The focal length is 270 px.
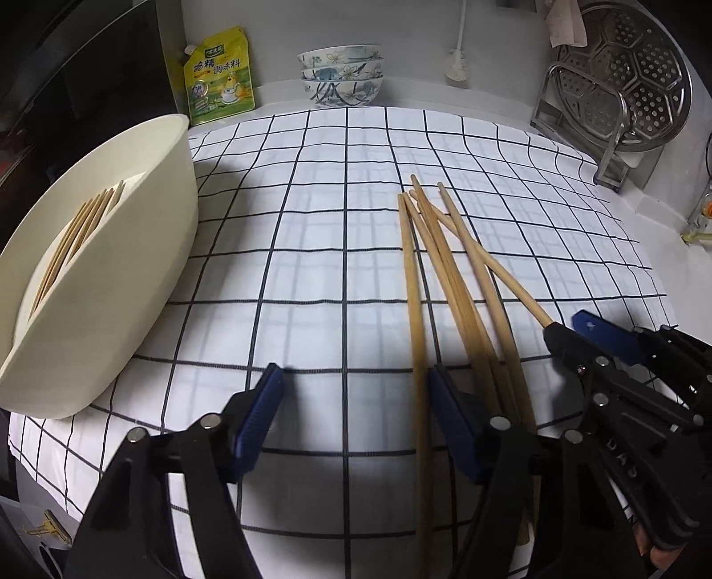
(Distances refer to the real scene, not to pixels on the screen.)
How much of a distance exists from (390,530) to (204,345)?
5.11 inches

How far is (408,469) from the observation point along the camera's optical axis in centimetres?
10.0

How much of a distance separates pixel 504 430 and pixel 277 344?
109 millimetres

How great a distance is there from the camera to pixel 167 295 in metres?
0.14

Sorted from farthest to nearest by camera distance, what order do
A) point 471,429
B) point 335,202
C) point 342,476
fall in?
point 335,202, point 342,476, point 471,429

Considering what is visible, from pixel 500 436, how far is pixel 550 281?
0.14 meters

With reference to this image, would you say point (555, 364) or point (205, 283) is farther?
point (205, 283)

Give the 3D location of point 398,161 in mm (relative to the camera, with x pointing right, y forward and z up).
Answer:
(42, 239, 134)

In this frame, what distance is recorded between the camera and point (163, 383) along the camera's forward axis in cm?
11.6

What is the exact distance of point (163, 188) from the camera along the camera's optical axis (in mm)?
106

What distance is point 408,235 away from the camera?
0.574 ft

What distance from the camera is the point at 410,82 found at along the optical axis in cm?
36.3

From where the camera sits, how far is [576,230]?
0.20 metres

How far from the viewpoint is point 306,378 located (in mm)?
123

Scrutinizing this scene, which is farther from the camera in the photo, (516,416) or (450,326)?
(450,326)

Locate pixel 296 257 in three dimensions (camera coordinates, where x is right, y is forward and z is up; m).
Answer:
(-0.037, 0.166, 0.026)

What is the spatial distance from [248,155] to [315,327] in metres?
0.22
